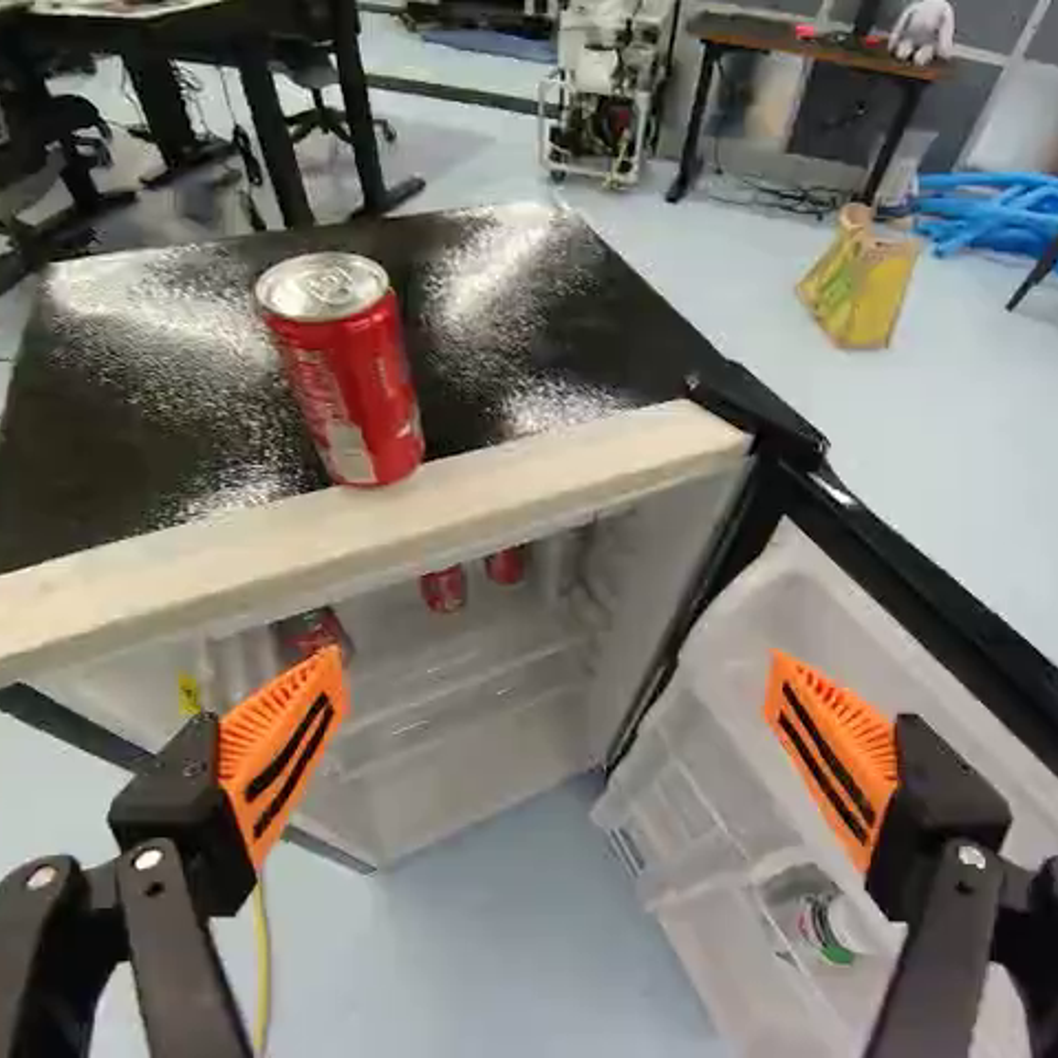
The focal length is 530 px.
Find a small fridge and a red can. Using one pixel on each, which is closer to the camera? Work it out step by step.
Small fridge: at (360, 514), depth: about 28.3 cm
Red can: at (353, 386), depth: about 24.6 cm
Compare the depths: 24.6 < 28.3
Closer to the camera: red can
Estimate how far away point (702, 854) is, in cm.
53.4
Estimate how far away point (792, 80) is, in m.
2.425
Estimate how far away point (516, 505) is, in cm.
29.6
